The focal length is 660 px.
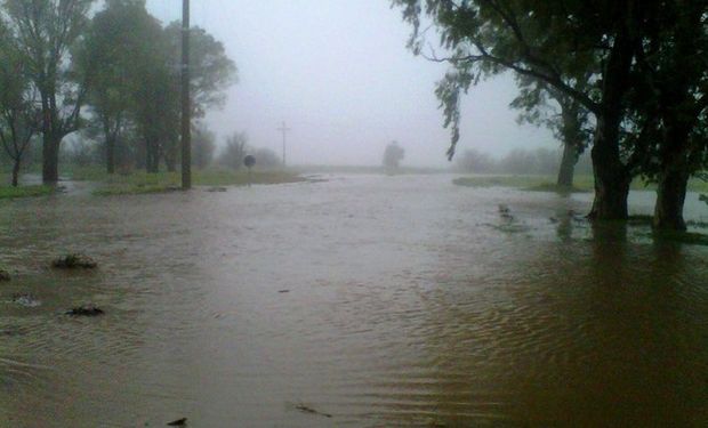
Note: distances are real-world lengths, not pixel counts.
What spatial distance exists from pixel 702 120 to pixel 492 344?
37.1 feet

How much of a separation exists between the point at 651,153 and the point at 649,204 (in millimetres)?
13021

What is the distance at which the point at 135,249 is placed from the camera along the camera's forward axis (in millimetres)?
12109

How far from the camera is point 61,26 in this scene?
3531 cm

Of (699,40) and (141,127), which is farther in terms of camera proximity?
(141,127)

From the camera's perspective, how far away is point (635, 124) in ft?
58.9

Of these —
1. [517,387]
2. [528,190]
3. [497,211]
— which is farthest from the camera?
[528,190]

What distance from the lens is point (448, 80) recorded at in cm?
2277

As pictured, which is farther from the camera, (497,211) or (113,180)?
(113,180)

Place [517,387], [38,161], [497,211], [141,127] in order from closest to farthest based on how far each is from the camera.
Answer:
1. [517,387]
2. [497,211]
3. [141,127]
4. [38,161]

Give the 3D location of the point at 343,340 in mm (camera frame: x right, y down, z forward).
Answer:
(-102, 1190, 6184)

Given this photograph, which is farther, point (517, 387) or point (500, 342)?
point (500, 342)

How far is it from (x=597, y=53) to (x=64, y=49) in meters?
28.1

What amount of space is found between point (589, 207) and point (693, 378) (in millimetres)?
22084

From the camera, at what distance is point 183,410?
4.38 m

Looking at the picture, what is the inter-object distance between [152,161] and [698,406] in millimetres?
56756

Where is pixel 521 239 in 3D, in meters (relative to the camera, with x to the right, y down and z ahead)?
(3.71, 0.56, 14.62)

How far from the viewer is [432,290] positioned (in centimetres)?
862

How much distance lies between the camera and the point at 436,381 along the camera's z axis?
16.6ft

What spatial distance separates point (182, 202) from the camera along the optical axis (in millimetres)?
24641

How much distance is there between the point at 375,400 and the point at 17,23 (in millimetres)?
36194

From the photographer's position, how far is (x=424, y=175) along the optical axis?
7531cm

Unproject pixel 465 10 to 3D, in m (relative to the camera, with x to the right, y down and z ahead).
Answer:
(3.25, -5.94, 19.23)
